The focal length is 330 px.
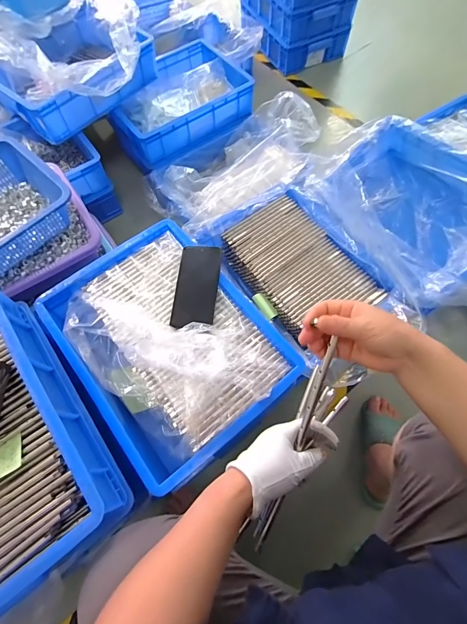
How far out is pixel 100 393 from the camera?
1.714ft

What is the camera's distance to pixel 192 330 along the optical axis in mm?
549

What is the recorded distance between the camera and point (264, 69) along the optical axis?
1.375 metres

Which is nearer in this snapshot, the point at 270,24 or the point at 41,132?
the point at 41,132

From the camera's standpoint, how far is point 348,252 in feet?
2.482

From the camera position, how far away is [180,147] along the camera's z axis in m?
1.004

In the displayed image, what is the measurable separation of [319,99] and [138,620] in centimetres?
150.5

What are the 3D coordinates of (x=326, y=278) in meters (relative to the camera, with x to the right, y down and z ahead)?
(0.214, -0.078, 0.749)

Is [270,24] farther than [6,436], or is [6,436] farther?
[270,24]

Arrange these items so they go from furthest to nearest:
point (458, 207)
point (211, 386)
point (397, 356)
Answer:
point (458, 207) > point (211, 386) > point (397, 356)

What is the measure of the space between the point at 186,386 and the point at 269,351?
0.499 ft

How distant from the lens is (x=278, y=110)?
955 mm

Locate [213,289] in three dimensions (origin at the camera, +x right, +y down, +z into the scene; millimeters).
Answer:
(-36, -40, 582)

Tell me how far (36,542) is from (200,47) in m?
1.383

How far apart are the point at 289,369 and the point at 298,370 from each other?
2.0cm

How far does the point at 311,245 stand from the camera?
2.584 feet

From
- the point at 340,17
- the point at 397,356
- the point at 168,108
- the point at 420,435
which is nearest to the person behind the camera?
the point at 397,356

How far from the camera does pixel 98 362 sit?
55.8cm

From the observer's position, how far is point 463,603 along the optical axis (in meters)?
0.210

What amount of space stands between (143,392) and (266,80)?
1452 millimetres

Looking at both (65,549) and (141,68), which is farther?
(141,68)

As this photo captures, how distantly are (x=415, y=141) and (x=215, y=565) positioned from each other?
92.4 centimetres

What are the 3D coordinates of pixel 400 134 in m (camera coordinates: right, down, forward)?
(0.410, -0.436, 0.800)
